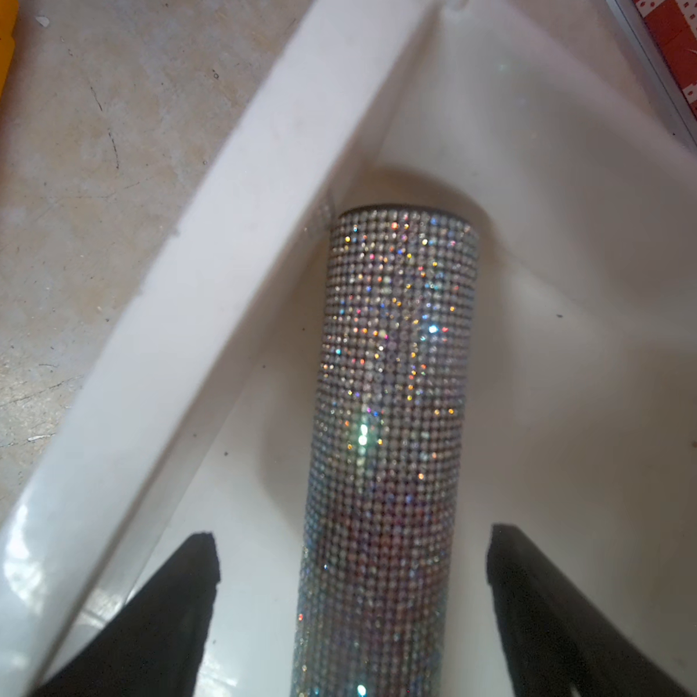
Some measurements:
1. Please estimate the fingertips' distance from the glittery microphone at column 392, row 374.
Approx. 1.8 in.
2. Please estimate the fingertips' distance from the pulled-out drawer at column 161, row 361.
Approx. 2.6 in.
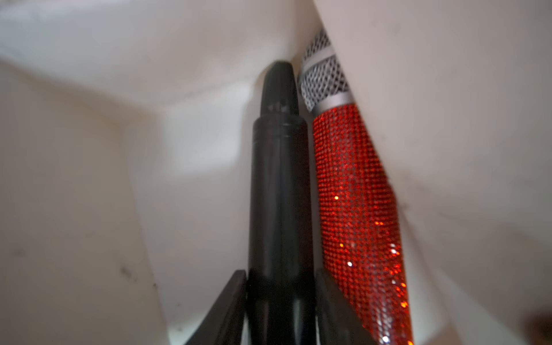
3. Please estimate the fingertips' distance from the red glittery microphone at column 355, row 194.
Approx. 2.1 in.
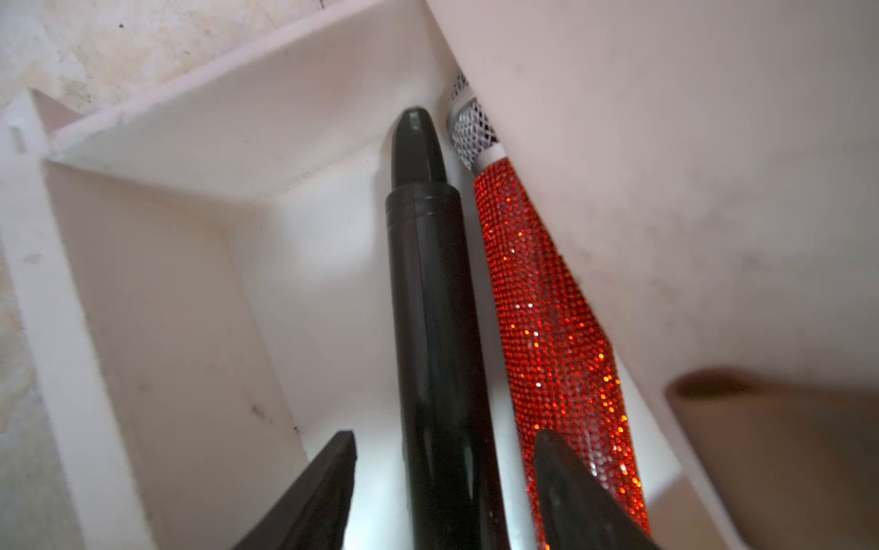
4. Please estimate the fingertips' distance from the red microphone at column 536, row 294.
Approx. 2.1 in.
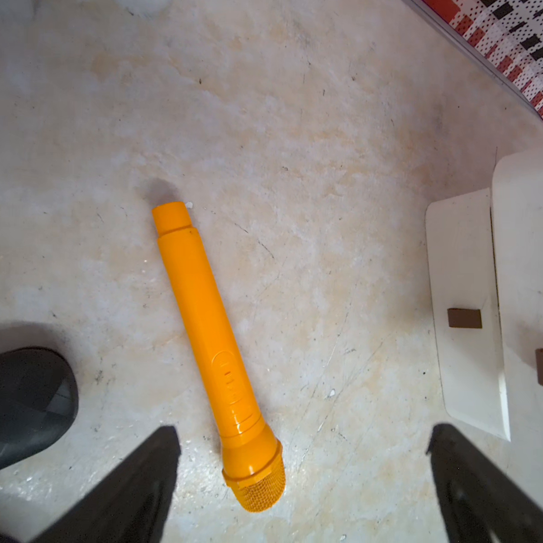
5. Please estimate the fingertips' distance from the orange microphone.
Approx. 6.0 in.
